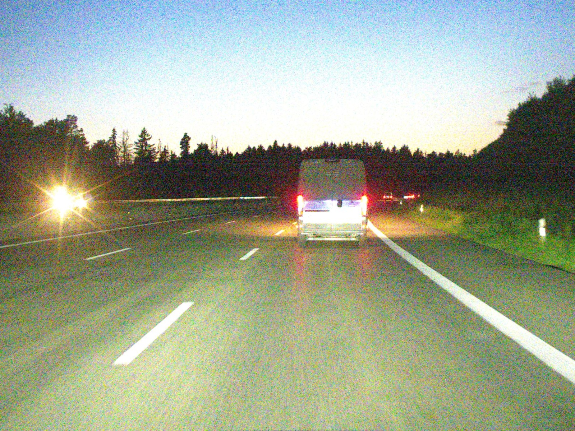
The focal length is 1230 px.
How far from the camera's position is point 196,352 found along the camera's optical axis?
11.8 metres

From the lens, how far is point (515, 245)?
34358mm

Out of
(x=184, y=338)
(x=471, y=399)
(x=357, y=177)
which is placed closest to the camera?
(x=471, y=399)

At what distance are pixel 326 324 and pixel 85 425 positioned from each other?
6.40 meters

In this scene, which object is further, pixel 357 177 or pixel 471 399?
pixel 357 177

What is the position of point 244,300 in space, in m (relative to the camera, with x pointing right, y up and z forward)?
(-0.60, -1.20, 17.43)

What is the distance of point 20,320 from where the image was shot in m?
14.6

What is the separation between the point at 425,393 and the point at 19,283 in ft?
39.3

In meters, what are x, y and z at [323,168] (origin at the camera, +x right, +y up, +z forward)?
(0.98, 1.27, 33.60)

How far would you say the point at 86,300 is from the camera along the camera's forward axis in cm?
1745

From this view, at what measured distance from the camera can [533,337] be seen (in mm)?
13260

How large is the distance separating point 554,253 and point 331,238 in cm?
796

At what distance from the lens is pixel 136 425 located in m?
8.16

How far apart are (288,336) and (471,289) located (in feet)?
23.2

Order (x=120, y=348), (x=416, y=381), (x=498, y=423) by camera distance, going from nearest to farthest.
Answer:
(x=498, y=423)
(x=416, y=381)
(x=120, y=348)

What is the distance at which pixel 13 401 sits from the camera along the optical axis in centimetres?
907

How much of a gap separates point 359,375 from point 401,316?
4.87m

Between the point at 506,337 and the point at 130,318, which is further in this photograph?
the point at 130,318

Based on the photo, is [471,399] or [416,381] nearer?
[471,399]

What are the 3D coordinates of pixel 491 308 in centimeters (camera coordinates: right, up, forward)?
(276, -125, 1665)

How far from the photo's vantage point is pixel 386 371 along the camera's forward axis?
35.0 feet

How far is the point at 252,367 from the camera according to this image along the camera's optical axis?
1089cm

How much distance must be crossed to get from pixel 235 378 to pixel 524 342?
12.9 ft
